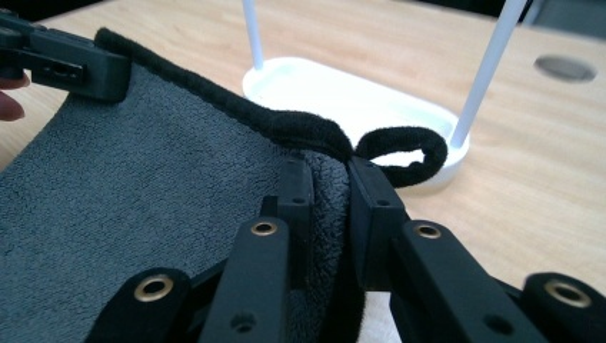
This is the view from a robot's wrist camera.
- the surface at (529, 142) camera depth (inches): 9
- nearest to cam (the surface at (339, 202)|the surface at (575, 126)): surface at (339, 202)
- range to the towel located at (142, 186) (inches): 5
